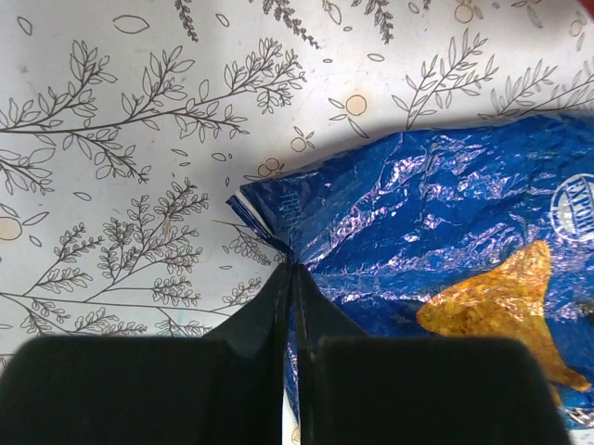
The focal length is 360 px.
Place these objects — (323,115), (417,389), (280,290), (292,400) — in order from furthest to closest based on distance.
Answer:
(292,400) > (323,115) > (280,290) > (417,389)

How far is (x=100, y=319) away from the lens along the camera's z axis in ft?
0.466

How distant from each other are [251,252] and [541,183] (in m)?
0.123

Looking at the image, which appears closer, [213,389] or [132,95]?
[213,389]

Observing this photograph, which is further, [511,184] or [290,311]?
[511,184]

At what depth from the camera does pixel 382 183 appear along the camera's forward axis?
5.50 inches

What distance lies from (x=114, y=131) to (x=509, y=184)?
0.501 ft

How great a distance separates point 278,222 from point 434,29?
97 mm

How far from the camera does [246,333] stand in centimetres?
8.0

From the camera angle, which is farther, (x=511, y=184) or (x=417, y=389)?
(x=511, y=184)

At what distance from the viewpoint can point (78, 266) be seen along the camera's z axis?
0.440 ft

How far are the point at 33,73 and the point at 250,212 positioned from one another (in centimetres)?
8.2

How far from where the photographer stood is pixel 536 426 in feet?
0.096

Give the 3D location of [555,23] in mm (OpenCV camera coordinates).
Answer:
(108, -86, 150)

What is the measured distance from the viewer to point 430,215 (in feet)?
0.482

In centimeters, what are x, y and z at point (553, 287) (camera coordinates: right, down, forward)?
(11.7, 2.8, 16.4)

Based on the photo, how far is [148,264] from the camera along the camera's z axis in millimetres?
140

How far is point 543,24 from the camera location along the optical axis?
0.490 feet

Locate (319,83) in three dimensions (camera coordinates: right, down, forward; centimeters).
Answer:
(0.8, -5.4, 13.5)

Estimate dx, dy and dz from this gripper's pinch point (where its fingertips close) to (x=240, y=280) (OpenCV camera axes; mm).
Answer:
(-21, 4, 2)

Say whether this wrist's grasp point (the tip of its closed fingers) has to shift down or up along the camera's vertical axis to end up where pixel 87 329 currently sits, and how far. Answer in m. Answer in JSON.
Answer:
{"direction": "down", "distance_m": 0.022}

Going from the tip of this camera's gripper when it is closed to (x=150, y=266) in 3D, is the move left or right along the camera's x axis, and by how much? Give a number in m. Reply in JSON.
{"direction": "left", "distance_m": 0.054}

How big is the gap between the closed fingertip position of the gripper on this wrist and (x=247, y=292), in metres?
0.021

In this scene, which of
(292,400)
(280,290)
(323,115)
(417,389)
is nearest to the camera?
(417,389)

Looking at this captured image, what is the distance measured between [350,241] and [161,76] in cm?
9.1

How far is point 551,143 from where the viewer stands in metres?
0.145
